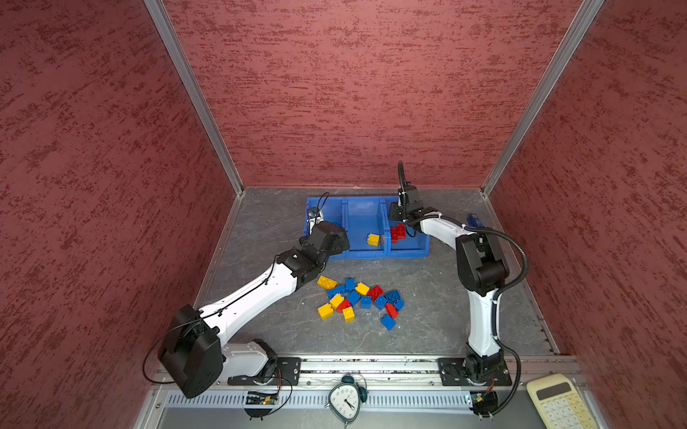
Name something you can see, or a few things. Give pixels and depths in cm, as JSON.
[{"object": "white alarm clock", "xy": [347, 392], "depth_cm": 69.3}, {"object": "yellow lego brick", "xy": [325, 311], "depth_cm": 85.2}, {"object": "blue lego brick", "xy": [386, 320], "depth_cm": 85.6}]
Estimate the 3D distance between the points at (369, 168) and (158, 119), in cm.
77.1
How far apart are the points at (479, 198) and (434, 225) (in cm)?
62.6
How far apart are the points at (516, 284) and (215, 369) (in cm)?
59.0
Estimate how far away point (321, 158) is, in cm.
112.8
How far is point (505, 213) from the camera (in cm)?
113.4
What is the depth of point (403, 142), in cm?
107.3
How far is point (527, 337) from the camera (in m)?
0.830
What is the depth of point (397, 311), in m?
0.863
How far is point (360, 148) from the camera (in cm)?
109.4
